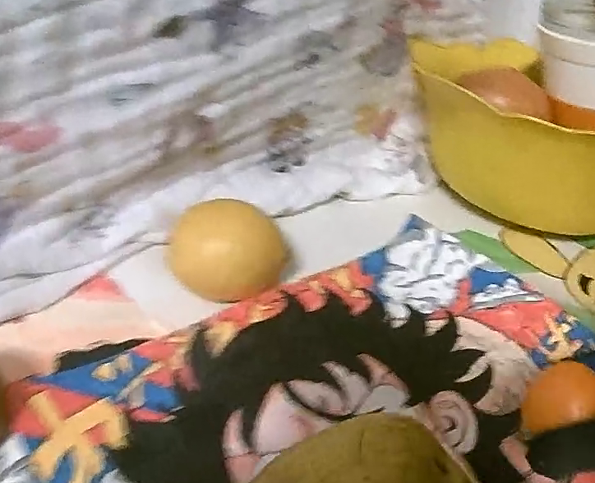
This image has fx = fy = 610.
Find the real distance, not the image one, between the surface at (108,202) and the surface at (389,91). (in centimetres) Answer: 23.2
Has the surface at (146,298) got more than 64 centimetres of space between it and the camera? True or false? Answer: false
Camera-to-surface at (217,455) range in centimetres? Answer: 24.2
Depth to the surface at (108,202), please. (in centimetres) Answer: 33.9
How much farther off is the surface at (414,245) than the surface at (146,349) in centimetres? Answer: 6.9
